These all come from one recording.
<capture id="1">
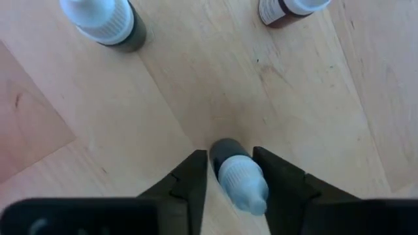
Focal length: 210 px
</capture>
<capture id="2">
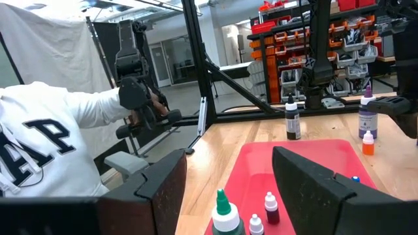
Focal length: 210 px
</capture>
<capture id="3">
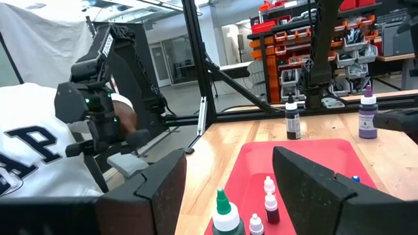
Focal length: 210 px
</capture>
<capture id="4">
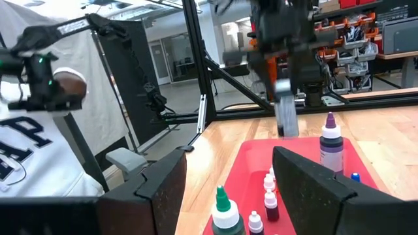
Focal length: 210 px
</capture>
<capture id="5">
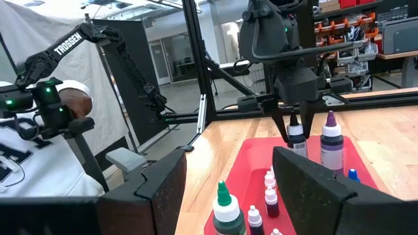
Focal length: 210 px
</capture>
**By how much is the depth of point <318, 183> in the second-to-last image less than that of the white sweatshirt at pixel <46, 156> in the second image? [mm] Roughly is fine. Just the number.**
335

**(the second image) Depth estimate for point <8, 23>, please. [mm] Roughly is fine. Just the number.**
1173

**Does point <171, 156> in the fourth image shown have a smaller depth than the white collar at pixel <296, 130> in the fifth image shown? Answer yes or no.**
yes

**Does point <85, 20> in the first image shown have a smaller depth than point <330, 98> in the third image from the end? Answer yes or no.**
yes

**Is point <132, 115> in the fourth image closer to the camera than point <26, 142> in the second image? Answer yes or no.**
no

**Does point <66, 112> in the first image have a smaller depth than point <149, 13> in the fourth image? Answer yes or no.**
yes

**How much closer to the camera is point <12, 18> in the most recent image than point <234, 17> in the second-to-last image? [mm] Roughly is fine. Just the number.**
2250

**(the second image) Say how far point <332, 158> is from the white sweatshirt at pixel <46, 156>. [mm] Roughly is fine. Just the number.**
539

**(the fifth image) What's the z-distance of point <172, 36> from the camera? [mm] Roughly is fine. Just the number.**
3745

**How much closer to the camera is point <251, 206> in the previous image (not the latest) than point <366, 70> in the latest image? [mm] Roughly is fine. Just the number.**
1115

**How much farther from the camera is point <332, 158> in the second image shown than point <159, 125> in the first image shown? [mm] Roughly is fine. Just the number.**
273

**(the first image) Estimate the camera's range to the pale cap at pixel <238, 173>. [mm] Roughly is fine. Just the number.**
79

